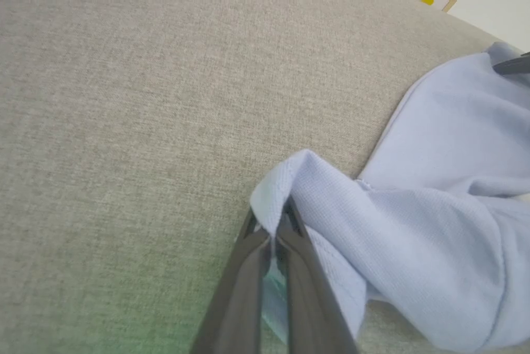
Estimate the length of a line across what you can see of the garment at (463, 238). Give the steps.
Actual size ≈ 13.1 cm
Edges: (391, 118), (525, 339)
Size in pixels = √((525 - 391)² + (339 - 118)²) = 258 px
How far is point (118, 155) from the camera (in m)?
0.110
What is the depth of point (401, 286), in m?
0.108
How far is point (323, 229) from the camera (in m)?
0.107
